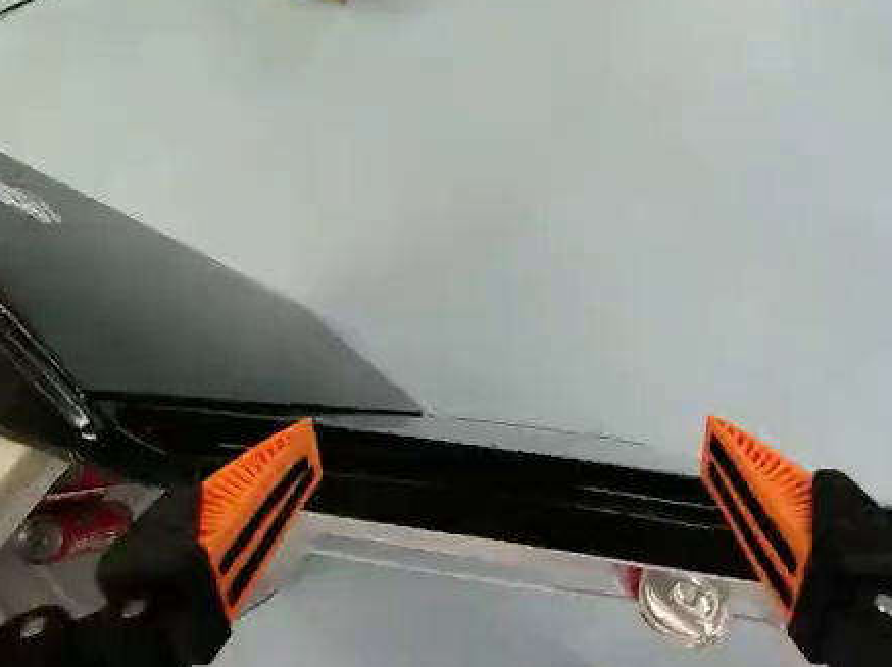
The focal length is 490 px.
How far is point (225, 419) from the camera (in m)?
0.259
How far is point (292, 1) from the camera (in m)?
1.281
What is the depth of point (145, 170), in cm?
121.5
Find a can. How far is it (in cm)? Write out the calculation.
Position in the image: (66, 531)
Edge pixels: (66, 505), (78, 553)
Span in pixels = sqrt((78 - 66)^2 + (553 - 505)^2) = 49 px
Physical span ≈ 5.5 cm
Distance = focal length * physical span / span in pixels = 490 * 5.5 / 49 = 55.0 cm
